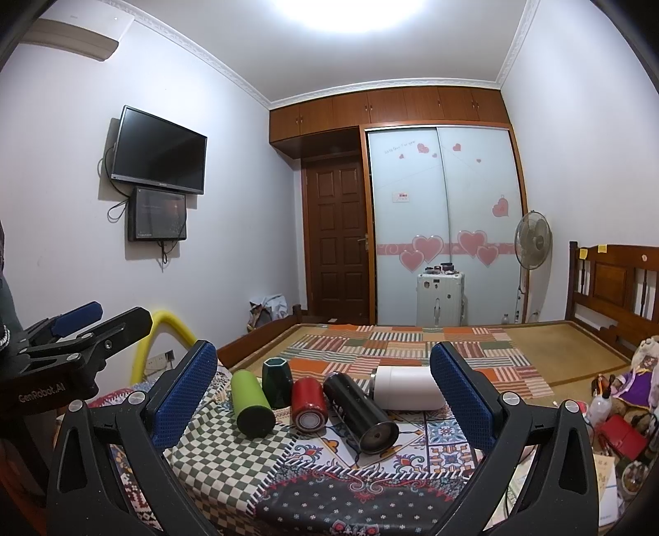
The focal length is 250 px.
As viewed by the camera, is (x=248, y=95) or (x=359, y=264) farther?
(x=359, y=264)

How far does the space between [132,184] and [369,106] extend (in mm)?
2166

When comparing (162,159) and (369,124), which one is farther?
(369,124)

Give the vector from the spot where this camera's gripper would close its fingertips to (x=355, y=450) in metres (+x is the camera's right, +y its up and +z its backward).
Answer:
(0.048, -0.226, -0.180)

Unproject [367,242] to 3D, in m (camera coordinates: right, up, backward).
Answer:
(0.409, 0.279, -2.282)

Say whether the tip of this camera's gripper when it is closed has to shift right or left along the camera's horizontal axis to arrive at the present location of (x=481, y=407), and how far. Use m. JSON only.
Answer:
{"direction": "right", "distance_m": 0.052}

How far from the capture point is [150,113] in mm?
1057

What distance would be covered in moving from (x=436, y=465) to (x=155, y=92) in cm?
202.4

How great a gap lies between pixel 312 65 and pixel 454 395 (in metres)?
2.526

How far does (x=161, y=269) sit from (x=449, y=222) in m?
2.241

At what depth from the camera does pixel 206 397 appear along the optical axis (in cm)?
49.2

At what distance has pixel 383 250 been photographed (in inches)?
89.41

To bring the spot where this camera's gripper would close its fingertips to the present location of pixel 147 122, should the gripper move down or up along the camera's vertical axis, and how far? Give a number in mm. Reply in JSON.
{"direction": "up", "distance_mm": 880}

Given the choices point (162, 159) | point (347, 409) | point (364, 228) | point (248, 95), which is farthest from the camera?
point (364, 228)

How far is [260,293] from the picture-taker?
2.350 metres

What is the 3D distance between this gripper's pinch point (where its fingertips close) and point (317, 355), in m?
1.065

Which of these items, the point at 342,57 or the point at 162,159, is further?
the point at 342,57

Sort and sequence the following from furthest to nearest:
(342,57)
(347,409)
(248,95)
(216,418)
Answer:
(248,95), (342,57), (216,418), (347,409)

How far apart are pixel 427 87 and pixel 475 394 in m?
2.782

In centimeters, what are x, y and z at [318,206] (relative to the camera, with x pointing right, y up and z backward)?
(-4.9, 81.6, -303.9)

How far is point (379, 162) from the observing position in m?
2.190

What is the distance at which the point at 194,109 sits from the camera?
1.398 meters

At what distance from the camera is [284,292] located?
2.822 meters

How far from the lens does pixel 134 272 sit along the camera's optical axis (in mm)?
1097

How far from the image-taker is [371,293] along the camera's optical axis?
7.529ft

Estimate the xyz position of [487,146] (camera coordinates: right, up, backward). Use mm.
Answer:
(1536, 1176, -1788)

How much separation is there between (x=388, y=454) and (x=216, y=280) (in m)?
1.725
